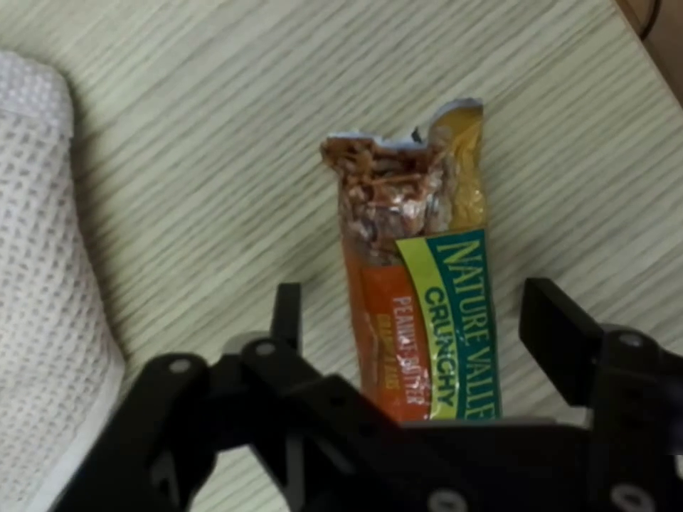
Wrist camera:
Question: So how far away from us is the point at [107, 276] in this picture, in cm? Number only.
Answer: 17.3

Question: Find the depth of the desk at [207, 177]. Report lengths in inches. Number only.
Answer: 6.5

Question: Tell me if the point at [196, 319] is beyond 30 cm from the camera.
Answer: no

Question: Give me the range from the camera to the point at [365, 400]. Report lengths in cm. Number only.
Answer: 9.2

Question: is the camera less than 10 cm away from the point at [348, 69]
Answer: no

